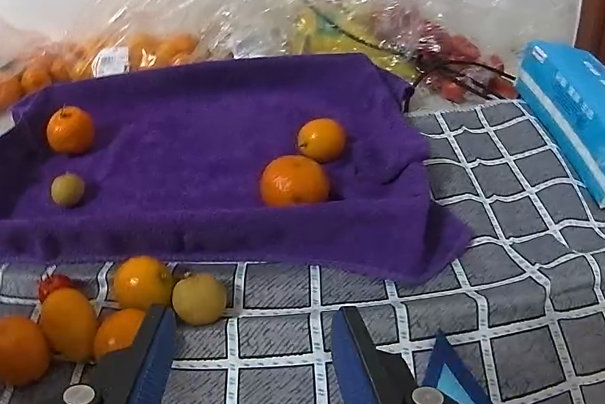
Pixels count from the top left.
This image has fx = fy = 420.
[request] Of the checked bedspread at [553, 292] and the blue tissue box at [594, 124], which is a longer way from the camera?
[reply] the blue tissue box
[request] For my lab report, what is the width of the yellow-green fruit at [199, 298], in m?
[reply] 0.030 metres
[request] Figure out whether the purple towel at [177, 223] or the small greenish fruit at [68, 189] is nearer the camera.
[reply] the purple towel
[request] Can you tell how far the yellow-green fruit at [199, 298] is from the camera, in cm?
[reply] 21.2 centimetres
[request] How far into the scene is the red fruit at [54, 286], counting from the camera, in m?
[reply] 0.228 metres
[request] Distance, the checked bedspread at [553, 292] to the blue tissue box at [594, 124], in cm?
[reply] 15.0 centimetres
